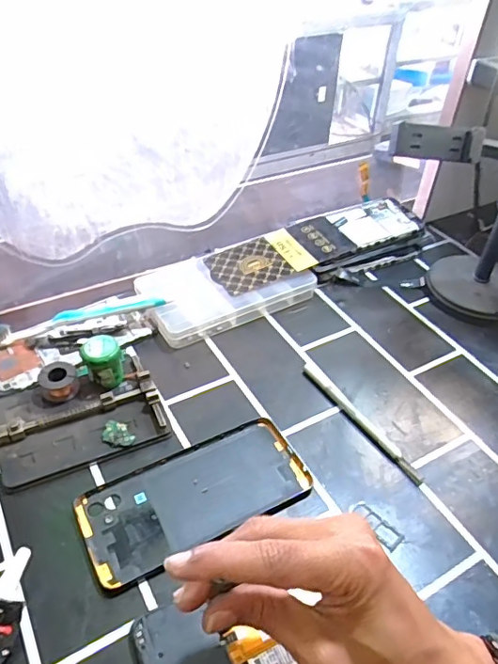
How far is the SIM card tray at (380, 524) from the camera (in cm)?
37.3
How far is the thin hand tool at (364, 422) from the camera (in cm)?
44.0
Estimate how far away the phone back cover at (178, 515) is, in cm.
38.6
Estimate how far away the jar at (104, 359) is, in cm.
44.3
